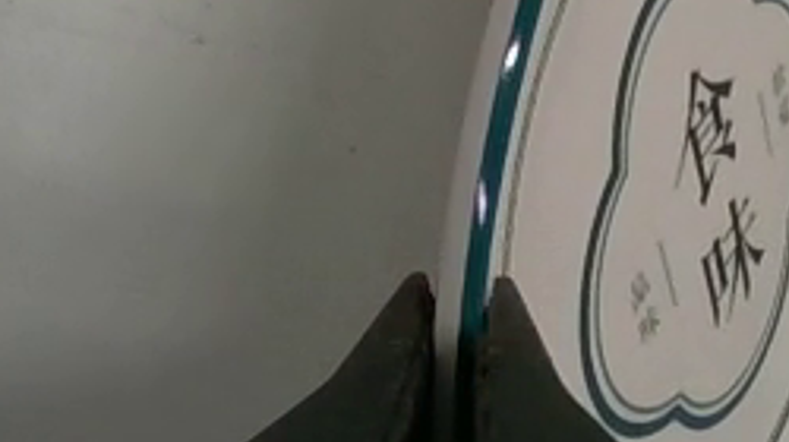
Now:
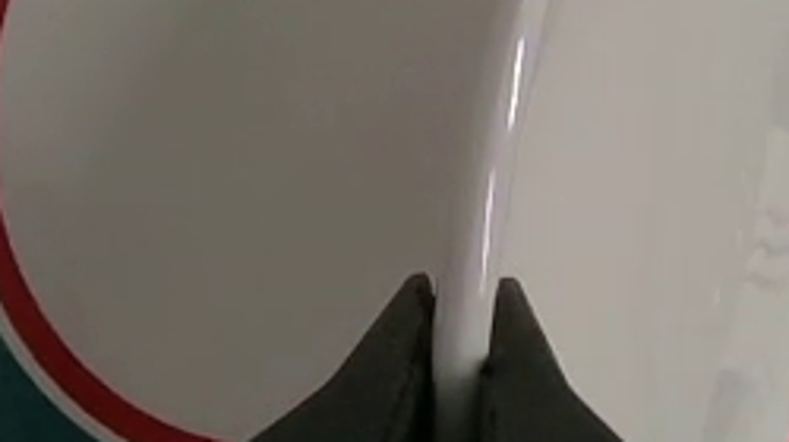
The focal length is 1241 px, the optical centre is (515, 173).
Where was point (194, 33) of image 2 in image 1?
out of view
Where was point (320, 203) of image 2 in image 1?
out of view
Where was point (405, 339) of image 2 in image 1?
on the gripper
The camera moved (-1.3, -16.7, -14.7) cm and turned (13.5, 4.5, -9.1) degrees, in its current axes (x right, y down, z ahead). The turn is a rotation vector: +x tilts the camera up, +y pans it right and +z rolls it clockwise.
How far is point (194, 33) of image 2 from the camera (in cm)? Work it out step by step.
Match in image 1: out of view, so can't triangulate
Depth by eye ≈ 23.4 cm
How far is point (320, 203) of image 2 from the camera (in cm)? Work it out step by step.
Match in image 1: out of view, so can't triangulate
Depth by eye ≈ 26.1 cm
